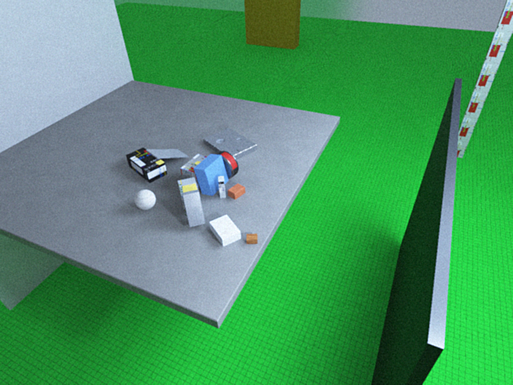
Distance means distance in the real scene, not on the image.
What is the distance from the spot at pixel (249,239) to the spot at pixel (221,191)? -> ~20.1cm
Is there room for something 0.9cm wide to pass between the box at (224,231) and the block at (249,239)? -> yes
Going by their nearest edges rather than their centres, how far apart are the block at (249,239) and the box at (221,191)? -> ~17.8cm
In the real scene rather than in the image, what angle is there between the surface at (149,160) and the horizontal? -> ~0 deg
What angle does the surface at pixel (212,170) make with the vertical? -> ~11 deg
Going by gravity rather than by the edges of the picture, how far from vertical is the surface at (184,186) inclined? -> ~90 deg
